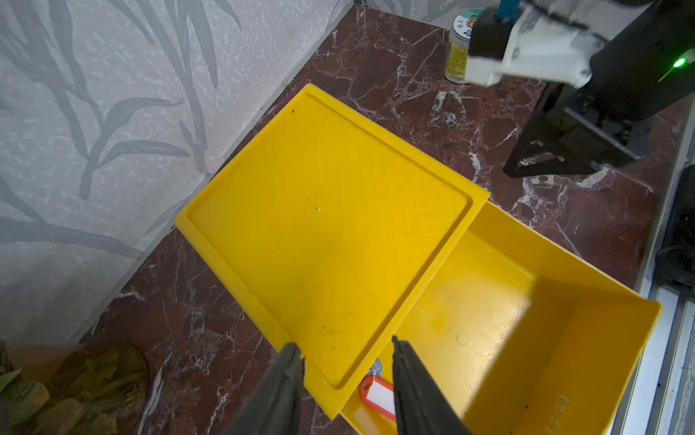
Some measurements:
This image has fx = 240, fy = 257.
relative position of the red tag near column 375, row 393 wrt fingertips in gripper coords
right: 1.0 in, down: 5.3 in, forward: 2.4 in
